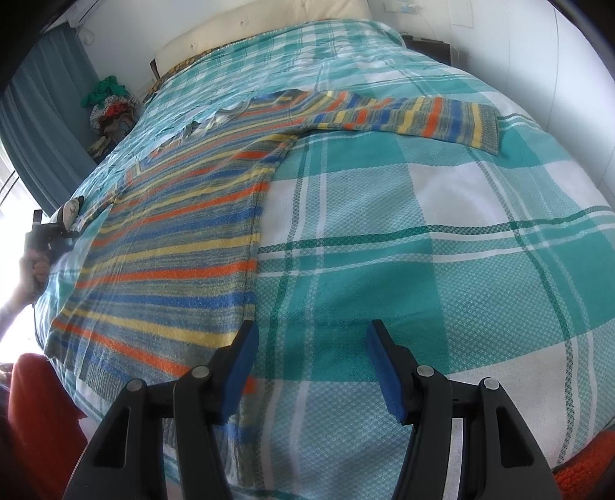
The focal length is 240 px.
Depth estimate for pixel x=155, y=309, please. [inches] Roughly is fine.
~6 in
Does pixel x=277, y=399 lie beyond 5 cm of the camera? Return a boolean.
True
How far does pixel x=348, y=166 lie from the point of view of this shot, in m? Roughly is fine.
~0.20 m
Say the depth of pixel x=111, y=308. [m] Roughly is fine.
~0.18 m
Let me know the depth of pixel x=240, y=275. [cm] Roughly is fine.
~16 cm
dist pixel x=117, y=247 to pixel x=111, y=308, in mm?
~103 mm
